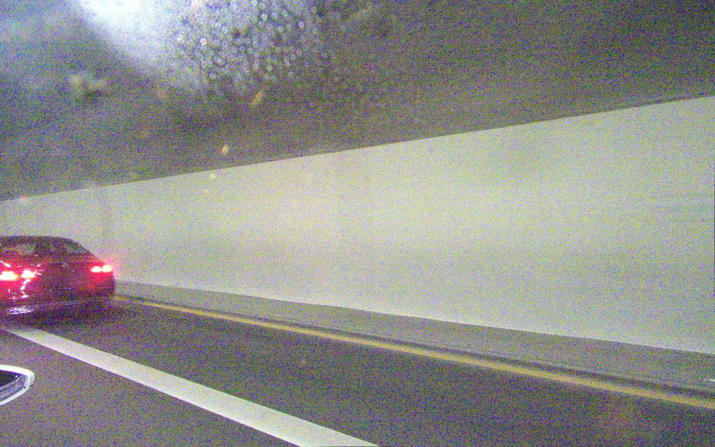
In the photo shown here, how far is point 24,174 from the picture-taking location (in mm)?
15005

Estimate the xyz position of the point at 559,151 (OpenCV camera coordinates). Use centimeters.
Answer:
(292, -110, 530)

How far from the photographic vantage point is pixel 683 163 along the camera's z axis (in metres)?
4.62

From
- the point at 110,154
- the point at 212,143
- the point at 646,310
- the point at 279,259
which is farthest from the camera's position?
the point at 110,154

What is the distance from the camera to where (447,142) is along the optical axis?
19.8 ft

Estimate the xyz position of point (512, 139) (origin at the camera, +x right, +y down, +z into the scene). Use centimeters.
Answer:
(235, -132, 554)

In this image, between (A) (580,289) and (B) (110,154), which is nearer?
(A) (580,289)

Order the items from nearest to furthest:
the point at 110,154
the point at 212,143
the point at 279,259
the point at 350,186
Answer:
the point at 350,186 → the point at 279,259 → the point at 212,143 → the point at 110,154

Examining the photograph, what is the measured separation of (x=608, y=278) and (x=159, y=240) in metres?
11.1

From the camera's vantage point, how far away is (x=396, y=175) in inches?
262

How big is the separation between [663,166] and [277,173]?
21.9 ft

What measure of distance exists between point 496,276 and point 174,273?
28.2ft

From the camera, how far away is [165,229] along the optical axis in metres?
10.7

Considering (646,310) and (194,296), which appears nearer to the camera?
(646,310)

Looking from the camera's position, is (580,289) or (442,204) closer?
(580,289)

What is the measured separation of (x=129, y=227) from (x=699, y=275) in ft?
45.3

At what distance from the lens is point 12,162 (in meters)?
15.0

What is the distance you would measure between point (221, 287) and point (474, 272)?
20.4ft

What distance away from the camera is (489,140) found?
18.7 ft

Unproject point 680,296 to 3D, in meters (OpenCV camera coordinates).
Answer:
(4.03, 0.80, 4.57)

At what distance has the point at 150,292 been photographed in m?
9.40

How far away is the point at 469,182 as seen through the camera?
19.7 ft

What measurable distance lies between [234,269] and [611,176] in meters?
7.80
